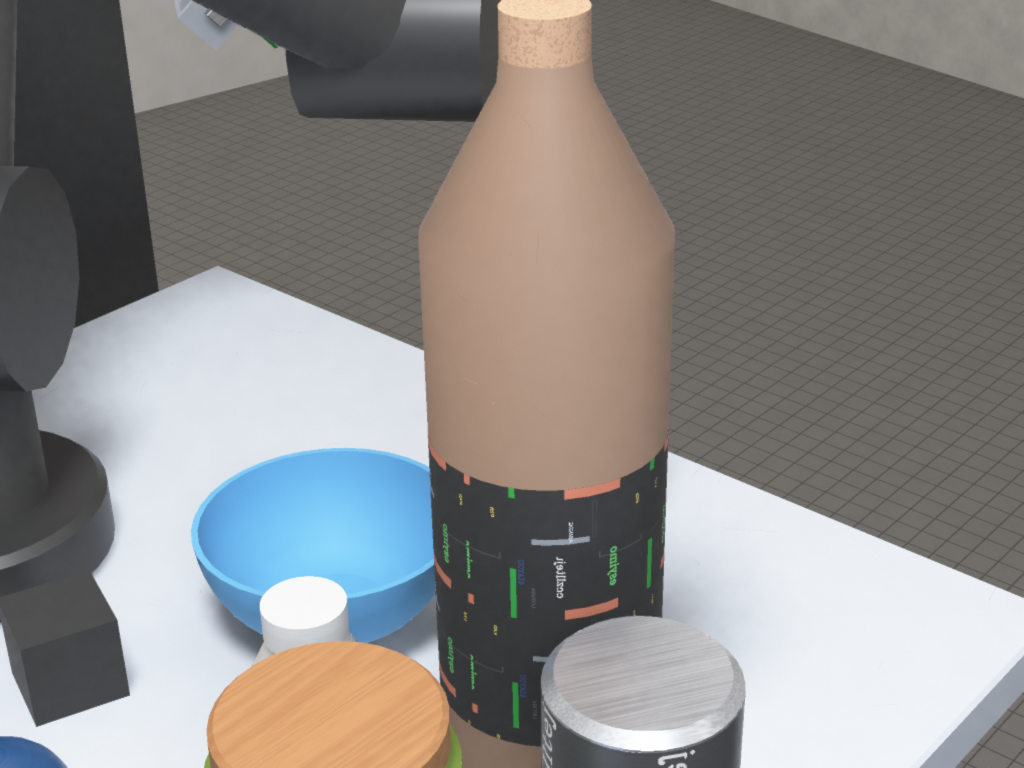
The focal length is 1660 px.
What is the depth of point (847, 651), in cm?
73.4
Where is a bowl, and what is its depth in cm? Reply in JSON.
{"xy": [323, 534], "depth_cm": 79.5}
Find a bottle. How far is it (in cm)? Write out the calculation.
Pixel: (542, 381)
Opposite edges: (425, 384), (669, 384)
Span in the image = 669 − 425 = 244 px
Physical span ≈ 8.5 cm
Depth = focal length × physical span / span in the image = 1660 × 8.5 / 244 = 57.8 cm
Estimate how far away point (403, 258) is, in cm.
308.0
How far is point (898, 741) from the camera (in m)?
0.68
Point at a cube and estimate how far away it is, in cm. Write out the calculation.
Pixel: (64, 647)
Opposite edges: (45, 583), (84, 710)
Span in the image = √((84 − 45)² + (710 − 583)²) = 133 px
Physical span ≈ 5.7 cm
Depth = focal length × physical span / span in the image = 1660 × 5.7 / 133 = 71.1 cm
